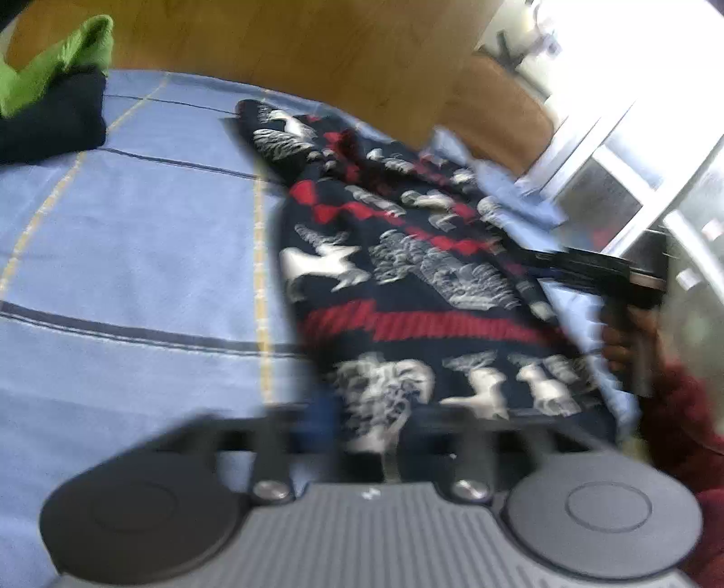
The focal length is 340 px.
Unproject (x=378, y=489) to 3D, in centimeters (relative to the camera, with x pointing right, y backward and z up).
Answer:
(0.2, -6.1, -3.6)

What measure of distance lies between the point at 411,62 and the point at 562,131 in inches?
17.41

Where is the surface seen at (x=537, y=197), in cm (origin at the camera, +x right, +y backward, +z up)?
(38.8, -67.8, 26.4)

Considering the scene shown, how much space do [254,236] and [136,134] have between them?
17.3 cm

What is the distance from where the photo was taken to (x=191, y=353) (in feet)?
0.461

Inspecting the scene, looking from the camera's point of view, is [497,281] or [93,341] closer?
[93,341]

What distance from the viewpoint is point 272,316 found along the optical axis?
17.7 centimetres

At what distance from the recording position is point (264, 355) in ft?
0.526

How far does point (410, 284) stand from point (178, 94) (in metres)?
0.371

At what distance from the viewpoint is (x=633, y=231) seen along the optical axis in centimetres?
52.9

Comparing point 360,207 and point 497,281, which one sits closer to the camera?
point 360,207

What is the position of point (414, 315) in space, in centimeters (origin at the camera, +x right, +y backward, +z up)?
(2.8, -20.5, -0.2)

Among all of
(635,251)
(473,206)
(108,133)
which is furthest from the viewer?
(635,251)

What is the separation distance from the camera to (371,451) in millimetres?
129

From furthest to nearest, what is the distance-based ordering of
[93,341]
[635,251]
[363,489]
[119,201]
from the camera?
1. [635,251]
2. [119,201]
3. [93,341]
4. [363,489]

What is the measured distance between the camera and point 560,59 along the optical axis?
0.470 metres

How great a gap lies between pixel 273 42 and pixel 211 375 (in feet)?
1.567

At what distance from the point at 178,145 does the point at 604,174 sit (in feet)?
2.698

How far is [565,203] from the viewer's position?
2.298ft

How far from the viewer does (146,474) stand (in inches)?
2.18

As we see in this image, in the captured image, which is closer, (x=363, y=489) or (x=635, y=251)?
(x=363, y=489)

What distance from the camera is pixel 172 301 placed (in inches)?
5.94

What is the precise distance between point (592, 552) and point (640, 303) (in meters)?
0.298
